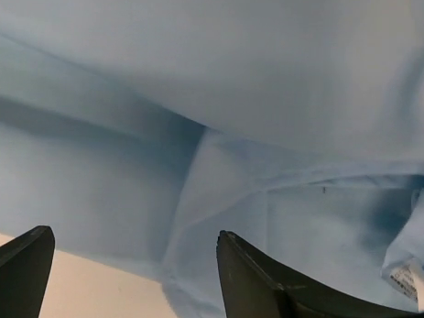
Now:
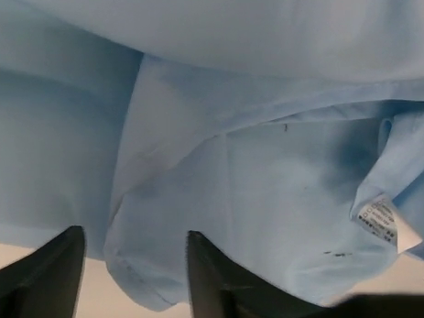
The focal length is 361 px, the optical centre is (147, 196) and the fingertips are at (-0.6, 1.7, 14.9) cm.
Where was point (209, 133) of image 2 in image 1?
[255, 188]
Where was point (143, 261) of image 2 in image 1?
[191, 287]
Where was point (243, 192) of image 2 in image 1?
[283, 243]
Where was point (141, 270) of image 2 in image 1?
[189, 295]
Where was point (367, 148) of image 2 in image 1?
[403, 215]
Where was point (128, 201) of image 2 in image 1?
[184, 235]
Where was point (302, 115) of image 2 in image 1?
[337, 181]
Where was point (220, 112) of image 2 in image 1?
[265, 173]
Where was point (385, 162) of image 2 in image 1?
[412, 229]
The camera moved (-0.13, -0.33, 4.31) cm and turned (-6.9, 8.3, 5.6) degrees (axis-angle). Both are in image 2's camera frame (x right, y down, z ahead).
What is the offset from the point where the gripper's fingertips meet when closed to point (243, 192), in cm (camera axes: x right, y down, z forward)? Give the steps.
Same point in image 1: (283, 243)
Lens distortion: small
Corrected for the turn = (283, 243) rotated by (6.9, -8.3, -5.6) degrees = (227, 188)
Shift in x = 227 - 243 = -16 px
Pixels from centre = 227 - 147 = 80 px
Depth = (focal length * move right - pixels from centre * move ahead) / shift = (361 * (-0.13) - 80 * 4.31) / (-16) = (-46.93 - 344.8) / (-16) = -391.73 / (-16) = 24.5 cm
Right of the camera = (x - centre x) * depth / focal length = (243 - 147) * 24.5 / 361 = 6.5 cm
Down from the camera = (y - centre y) * depth / focal length = (192 - 196) * 24.5 / 361 = -0.3 cm
Offset = (right, down, depth) - fingertips = (6.5, -0.3, 24.5) - (-0.6, 1.7, 14.9) = (7.1, -2.0, 9.6) cm
Between the fingers? no
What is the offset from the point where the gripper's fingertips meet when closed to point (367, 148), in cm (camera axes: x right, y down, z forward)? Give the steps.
Same point in image 1: (403, 215)
Lens distortion: small
Corrected for the turn = (403, 215) rotated by (6.9, -8.3, -5.6) degrees = (331, 151)
Shift in x = 331 - 367 = -36 px
Pixels from centre = 331 - 147 = 184 px
Depth = (focal length * move right - pixels from centre * move ahead) / shift = (361 * (-0.13) - 184 * 4.31) / (-36) = (-46.93 - 793.04) / (-36) = -839.97 / (-36) = 23.3 cm
Right of the camera: about 14.4 cm
Down from the camera: about -3.2 cm
Offset = (right, down, depth) - fingertips = (14.4, -3.2, 23.3) - (-0.6, 1.7, 14.9) = (15.0, -4.9, 8.4) cm
Between the fingers? no
